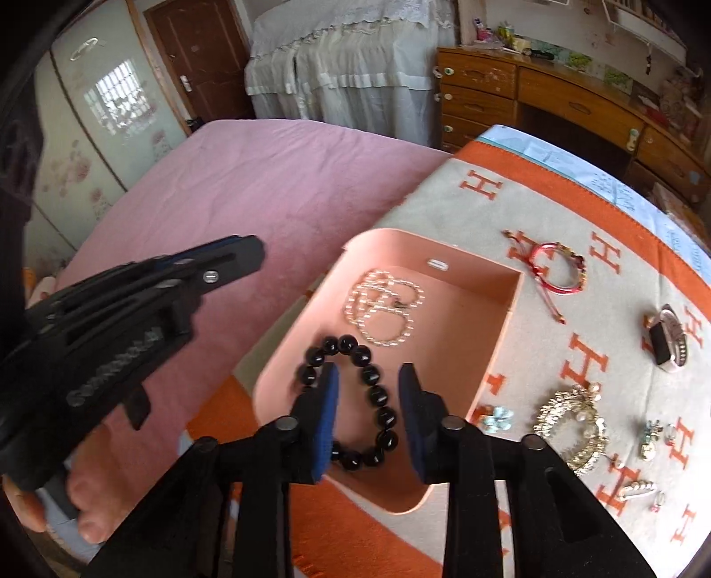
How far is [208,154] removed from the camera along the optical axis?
2.830ft

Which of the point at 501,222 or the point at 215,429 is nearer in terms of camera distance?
the point at 215,429

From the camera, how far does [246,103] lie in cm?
215.9

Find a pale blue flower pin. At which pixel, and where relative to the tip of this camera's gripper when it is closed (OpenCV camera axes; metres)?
[496,418], offset (0.086, 0.040, 0.029)

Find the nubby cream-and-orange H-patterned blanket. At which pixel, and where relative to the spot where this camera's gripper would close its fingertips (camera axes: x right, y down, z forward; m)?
(587, 360), offset (0.184, 0.010, 0.042)

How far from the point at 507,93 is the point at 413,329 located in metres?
1.079

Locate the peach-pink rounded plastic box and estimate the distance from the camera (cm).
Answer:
[452,326], 20.6 cm

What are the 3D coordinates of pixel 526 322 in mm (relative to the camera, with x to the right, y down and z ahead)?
(133, 14, 200)

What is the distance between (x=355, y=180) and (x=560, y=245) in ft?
1.426

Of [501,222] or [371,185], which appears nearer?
[501,222]

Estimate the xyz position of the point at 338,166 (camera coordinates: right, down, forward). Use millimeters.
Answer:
(-69, -324, 578)

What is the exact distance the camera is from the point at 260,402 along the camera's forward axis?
0.163m

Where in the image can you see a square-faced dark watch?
[667, 343]

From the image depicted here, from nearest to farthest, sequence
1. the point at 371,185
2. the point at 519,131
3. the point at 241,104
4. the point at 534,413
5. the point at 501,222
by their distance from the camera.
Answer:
the point at 534,413 < the point at 501,222 < the point at 519,131 < the point at 371,185 < the point at 241,104

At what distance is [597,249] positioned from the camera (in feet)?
0.719

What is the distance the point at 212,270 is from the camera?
9.7 centimetres

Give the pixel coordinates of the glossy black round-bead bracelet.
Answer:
[376, 391]

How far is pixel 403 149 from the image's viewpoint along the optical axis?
571 millimetres

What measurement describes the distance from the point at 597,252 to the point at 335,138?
2.296 feet

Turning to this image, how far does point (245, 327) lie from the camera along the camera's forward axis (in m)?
0.405

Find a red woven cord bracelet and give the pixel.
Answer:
[556,271]

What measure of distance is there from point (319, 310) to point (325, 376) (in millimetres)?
100

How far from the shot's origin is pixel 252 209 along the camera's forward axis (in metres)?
0.563
